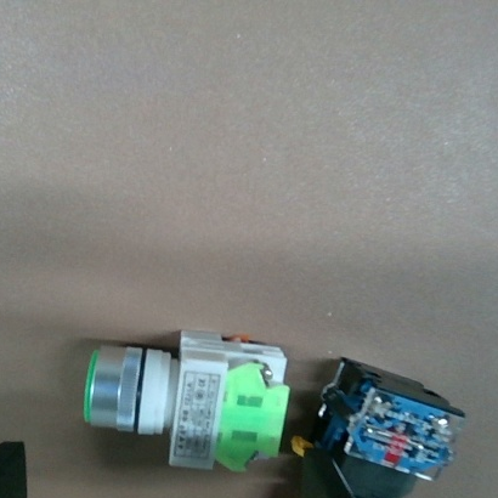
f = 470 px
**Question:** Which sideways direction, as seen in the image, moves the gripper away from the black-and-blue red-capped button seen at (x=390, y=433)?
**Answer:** left

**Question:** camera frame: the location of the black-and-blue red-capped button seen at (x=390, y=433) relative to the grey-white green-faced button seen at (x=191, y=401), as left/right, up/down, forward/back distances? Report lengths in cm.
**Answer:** right: 6, down: 1 and forward: 1

